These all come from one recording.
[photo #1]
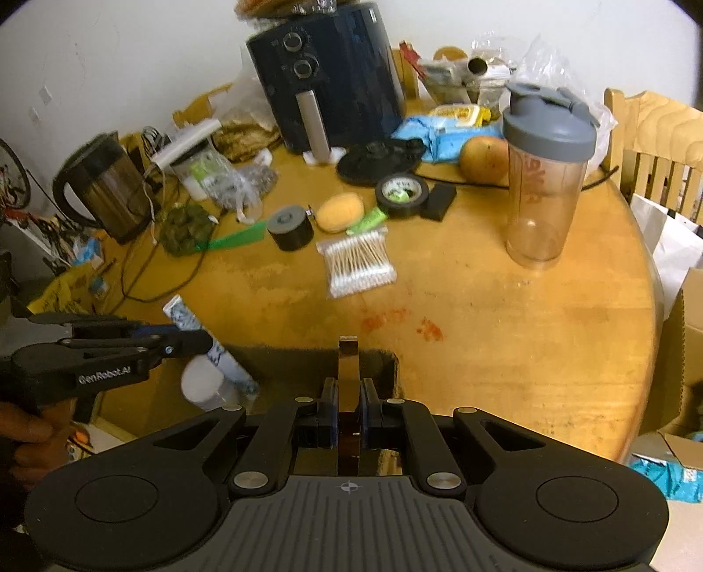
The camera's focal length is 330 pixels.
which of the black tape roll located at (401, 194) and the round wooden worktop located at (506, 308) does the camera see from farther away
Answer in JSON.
{"estimate": "black tape roll"}

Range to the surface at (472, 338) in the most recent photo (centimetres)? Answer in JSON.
{"estimate_cm": 23.8}

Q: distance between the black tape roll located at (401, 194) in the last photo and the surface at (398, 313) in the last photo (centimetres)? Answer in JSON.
{"estimate_cm": 14.1}

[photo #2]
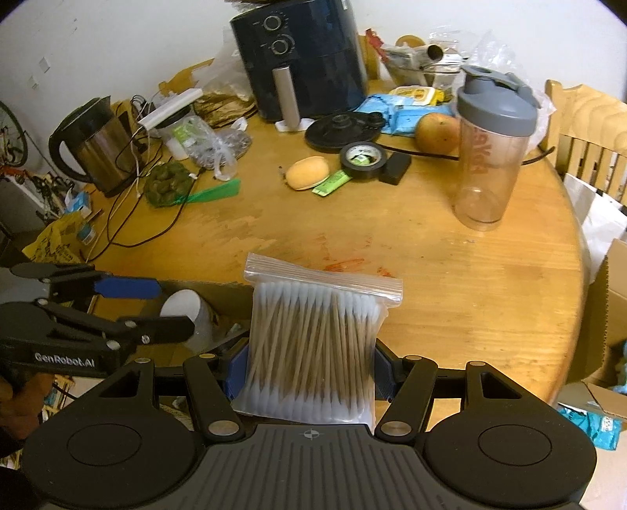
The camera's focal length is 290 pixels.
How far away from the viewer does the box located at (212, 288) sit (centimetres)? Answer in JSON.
{"estimate_cm": 28.8}

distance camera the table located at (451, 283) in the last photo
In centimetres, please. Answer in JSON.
{"estimate_cm": 30.1}

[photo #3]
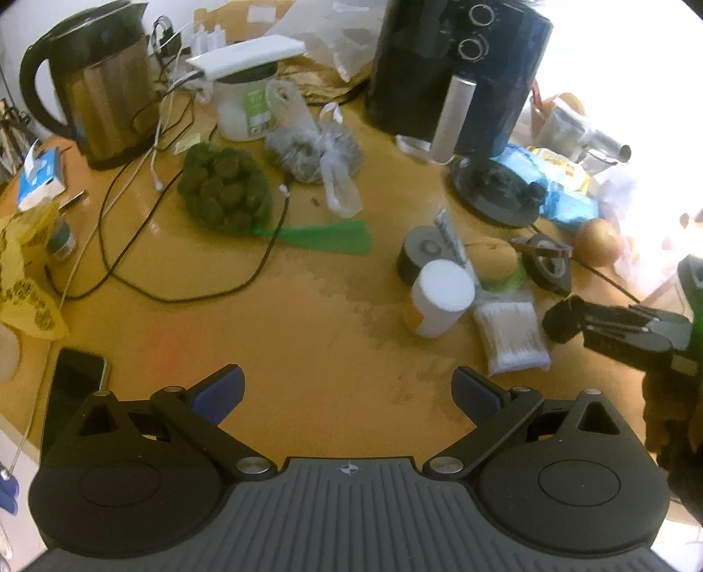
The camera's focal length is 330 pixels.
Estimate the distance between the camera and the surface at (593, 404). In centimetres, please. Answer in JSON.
{"estimate_cm": 6.9}

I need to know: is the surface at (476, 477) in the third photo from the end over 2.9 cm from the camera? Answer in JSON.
{"estimate": true}

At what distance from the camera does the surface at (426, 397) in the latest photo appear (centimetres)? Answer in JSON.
{"estimate_cm": 26.5}

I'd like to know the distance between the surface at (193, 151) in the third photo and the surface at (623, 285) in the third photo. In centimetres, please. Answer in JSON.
{"estimate_cm": 62.9}

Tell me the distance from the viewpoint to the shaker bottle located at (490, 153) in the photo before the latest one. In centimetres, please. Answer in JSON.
{"estimate_cm": 24.2}

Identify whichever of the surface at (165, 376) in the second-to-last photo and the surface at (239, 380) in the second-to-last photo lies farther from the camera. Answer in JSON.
{"estimate": "surface at (239, 380) in the second-to-last photo"}

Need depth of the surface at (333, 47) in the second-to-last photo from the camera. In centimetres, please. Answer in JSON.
{"estimate_cm": 46.0}

